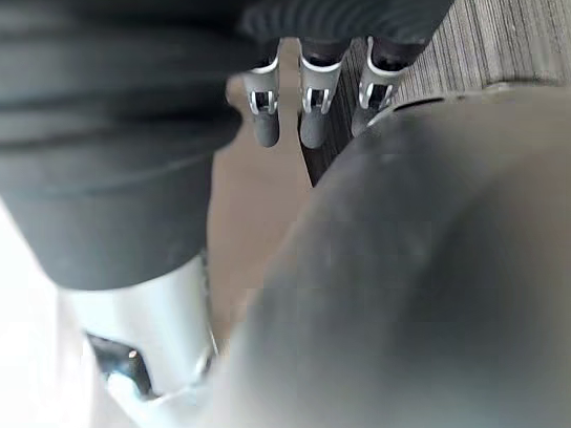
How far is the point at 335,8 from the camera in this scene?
5.8cm

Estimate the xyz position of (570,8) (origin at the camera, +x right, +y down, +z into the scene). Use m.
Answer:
(0.521, -0.375, 0.564)

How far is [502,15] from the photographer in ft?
2.06

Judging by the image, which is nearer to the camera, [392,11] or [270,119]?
[392,11]

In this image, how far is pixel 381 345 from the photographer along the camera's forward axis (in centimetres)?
6.3

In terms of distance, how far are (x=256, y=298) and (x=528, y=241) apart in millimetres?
65

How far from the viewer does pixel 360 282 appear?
0.07 m

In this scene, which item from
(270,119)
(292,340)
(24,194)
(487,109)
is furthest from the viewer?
(270,119)

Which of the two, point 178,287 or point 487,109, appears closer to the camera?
point 178,287

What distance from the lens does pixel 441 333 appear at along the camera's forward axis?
60 millimetres

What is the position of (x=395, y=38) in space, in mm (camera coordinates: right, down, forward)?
(24, -39, 71)

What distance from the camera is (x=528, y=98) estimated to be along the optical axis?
0.10 metres

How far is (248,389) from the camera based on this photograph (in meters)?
0.07

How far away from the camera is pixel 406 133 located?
99mm

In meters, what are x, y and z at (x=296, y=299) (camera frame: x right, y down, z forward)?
(0.003, 0.021, 0.078)

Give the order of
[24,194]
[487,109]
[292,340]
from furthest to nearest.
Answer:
[487,109] > [292,340] > [24,194]

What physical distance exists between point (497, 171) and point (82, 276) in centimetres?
9.5

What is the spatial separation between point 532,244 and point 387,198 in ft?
0.11

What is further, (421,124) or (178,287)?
(421,124)

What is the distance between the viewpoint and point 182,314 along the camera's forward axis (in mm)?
68

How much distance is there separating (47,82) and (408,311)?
0.07 meters

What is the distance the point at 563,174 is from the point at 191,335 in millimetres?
92
